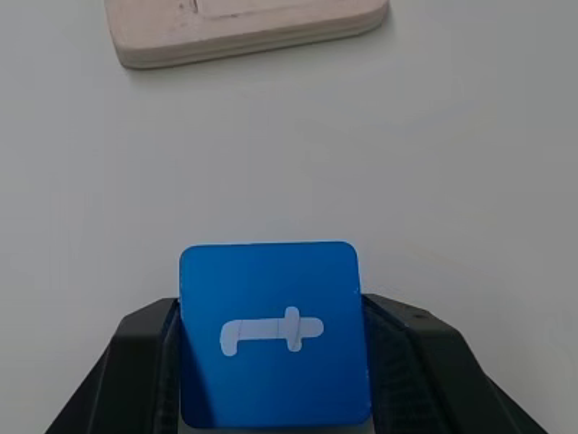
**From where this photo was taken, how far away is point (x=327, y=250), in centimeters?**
Maybe 9.5 cm.

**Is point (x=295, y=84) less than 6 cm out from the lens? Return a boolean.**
False

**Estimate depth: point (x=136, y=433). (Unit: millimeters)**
It's about 61 mm away.

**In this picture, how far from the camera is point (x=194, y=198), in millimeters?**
Close to 115 mm.

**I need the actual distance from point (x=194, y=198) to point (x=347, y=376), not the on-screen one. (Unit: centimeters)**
Around 4.8 cm, point to point.

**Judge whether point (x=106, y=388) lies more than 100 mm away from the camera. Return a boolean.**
False

